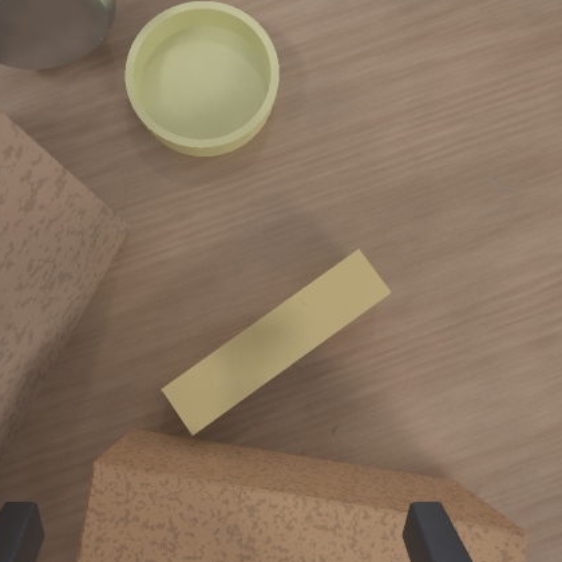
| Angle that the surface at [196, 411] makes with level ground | 0° |
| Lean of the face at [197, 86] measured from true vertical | 90° |
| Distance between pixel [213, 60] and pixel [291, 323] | 10.6cm |
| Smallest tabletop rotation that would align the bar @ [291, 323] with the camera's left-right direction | 36° |
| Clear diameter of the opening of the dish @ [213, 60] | 5.1cm |
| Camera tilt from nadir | 7° |
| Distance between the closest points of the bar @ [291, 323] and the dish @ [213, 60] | 5.7cm |
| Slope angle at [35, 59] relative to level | 90° |
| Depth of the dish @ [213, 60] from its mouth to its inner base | 1.0cm |
